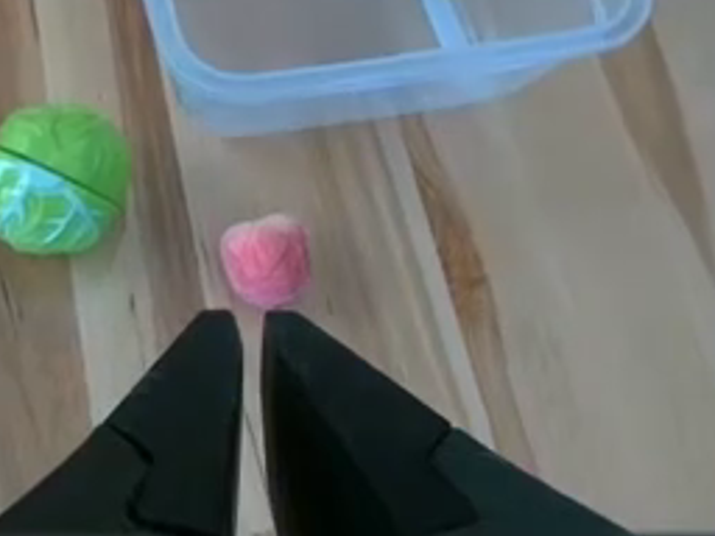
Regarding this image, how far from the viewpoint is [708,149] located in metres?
0.396

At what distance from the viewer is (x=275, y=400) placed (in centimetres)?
9.5

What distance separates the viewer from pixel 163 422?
0.074 meters

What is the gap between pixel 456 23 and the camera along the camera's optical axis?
382 millimetres

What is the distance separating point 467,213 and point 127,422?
0.288 meters

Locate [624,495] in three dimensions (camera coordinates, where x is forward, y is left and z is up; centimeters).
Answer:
(33.4, -8.7, -7.6)

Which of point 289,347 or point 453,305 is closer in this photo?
point 289,347

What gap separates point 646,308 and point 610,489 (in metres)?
0.070

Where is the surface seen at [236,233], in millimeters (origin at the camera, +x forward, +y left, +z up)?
(307, 42, 12)

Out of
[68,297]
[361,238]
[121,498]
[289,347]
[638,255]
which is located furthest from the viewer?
[638,255]

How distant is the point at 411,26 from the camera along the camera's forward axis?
376 mm

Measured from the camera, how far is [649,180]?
1.255 feet

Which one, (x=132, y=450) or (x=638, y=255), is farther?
(x=638, y=255)

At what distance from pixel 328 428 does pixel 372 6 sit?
31.9 centimetres

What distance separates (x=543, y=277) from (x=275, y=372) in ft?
0.886

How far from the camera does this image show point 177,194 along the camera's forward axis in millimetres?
321

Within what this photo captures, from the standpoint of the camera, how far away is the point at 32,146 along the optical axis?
270 millimetres

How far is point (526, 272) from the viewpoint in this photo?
352 millimetres

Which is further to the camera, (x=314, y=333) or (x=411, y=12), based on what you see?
(x=411, y=12)

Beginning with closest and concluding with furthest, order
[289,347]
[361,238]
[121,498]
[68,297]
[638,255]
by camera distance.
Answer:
[121,498] < [289,347] < [68,297] < [361,238] < [638,255]

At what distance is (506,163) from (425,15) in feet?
0.233

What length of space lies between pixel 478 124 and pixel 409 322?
0.089 meters

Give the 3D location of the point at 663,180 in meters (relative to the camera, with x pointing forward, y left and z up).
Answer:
(0.384, -0.118, 0.036)
